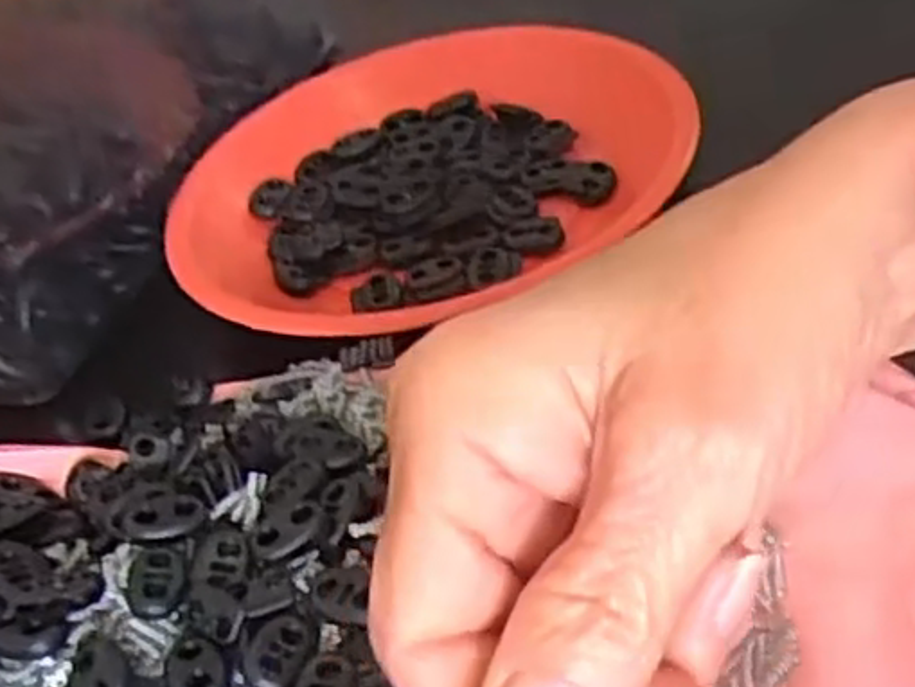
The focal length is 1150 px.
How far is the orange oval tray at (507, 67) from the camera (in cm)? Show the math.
Opposite edges: (175, 282), (686, 80)
Actual size ≈ 20.6 cm
Size in pixels = √((686 - 175)² + (282 - 80)²) = 549 px
Depth = focal length × actual size / size in pixels = 1150 × 20.6 / 549 = 43.2 cm
